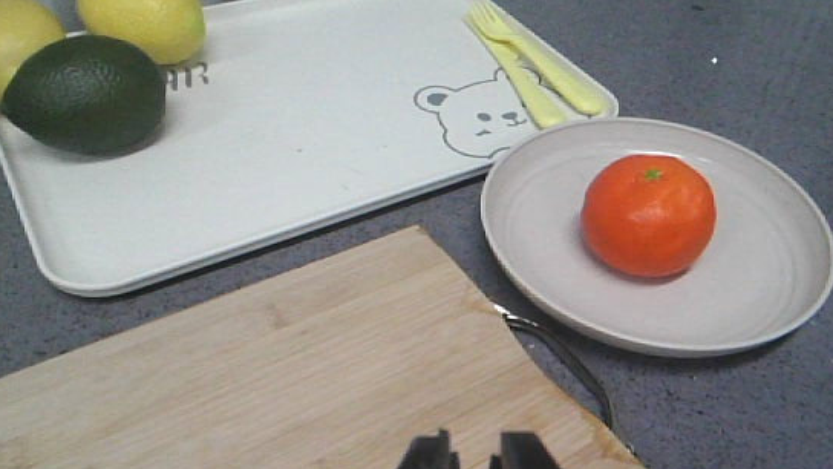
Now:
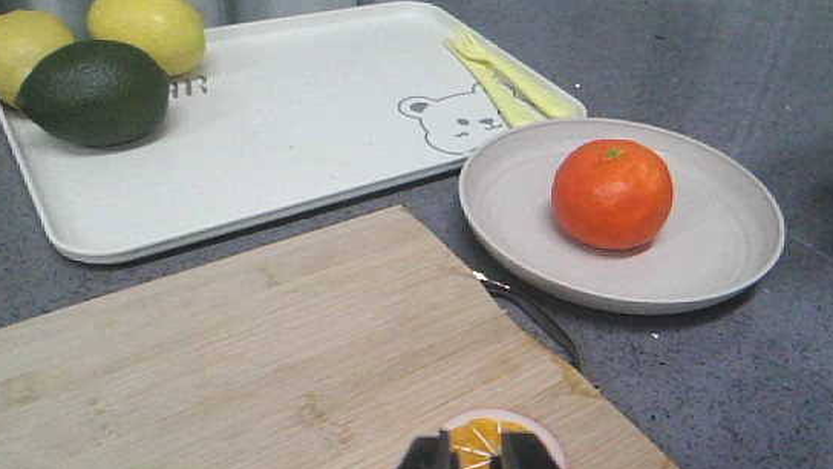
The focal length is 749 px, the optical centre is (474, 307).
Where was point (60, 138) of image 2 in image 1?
[50, 146]
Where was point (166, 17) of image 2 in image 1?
[161, 3]
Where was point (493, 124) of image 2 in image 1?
[517, 120]
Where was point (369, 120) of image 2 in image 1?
[383, 115]
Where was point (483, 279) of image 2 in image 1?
[506, 315]
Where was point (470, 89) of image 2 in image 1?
[492, 76]
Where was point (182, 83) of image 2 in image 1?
[182, 72]
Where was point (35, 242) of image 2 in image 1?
[27, 269]
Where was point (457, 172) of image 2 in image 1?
[478, 180]
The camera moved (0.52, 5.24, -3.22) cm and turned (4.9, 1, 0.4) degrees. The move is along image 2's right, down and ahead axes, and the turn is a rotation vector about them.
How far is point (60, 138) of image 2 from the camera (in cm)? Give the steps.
Match in image 1: (50, 146)
Lens distortion: small
With the camera's turn undone = (50, 146) rotated by (-4.9, -1, -0.4) degrees = (38, 214)
Shift in y = 214 - 138 = 76 px
Pixels from centre = 214 - 307 = -93 px
Depth = (focal length * move down - pixels from centre * move ahead) / shift = (749 * 5.24 - (-93) * (-3.22)) / 76 = (3924.76 - 299.46) / 76 = 3625.3 / 76 = 47.7 cm
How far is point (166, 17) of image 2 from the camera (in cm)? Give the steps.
Match in image 1: (161, 3)
Lens distortion: small
With the camera's turn undone = (161, 3) rotated by (-4.9, -1, -0.4) degrees = (153, 76)
Shift in y = 76 - 17 = 59 px
Pixels from centre = 76 - 307 = -231 px
Depth = (focal length * move down - pixels from centre * move ahead) / shift = (749 * 5.24 - (-231) * (-3.22)) / 59 = (3924.76 - 743.82) / 59 = 3180.94 / 59 = 53.9 cm
